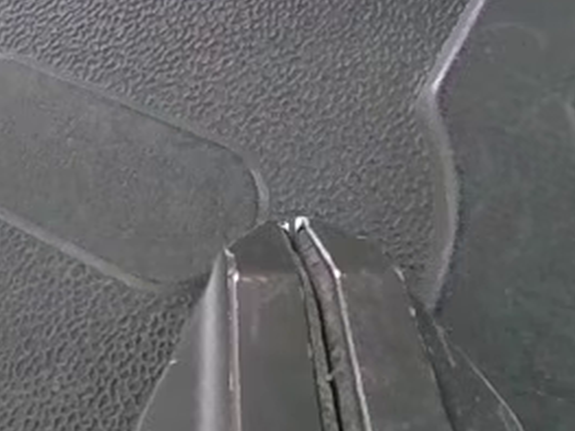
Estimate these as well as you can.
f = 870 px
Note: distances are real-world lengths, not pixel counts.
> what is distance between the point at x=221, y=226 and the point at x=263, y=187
0.008 m
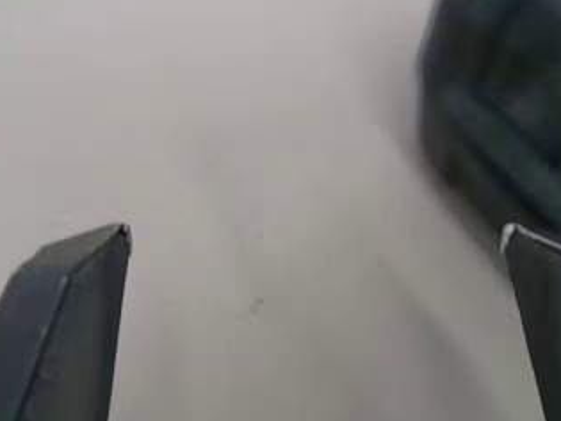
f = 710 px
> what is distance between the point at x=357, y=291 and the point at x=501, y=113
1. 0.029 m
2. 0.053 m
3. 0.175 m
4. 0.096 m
2. 0.053 m
